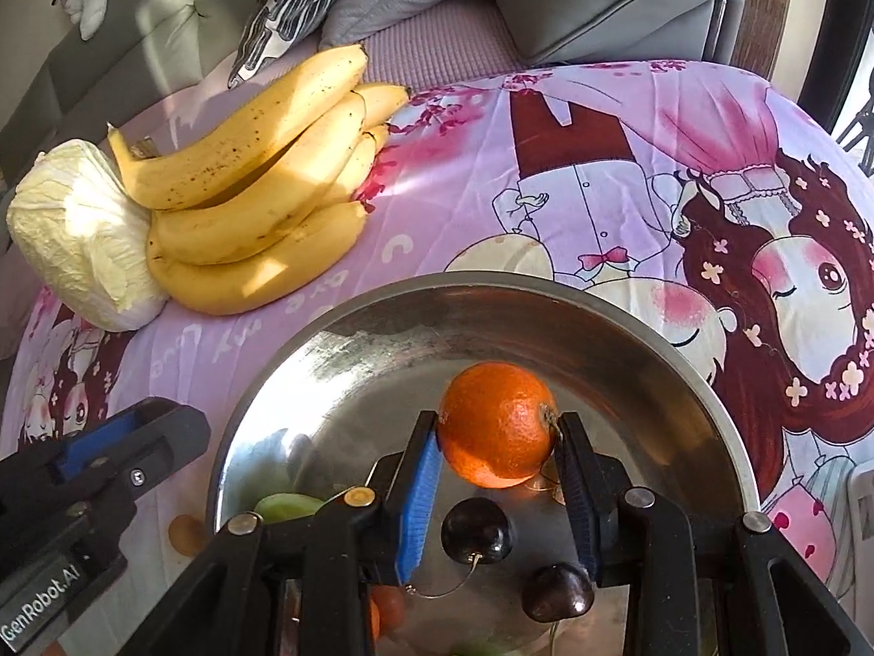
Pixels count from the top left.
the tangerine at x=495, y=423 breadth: 0.033 m
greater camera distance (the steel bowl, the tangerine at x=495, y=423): The steel bowl
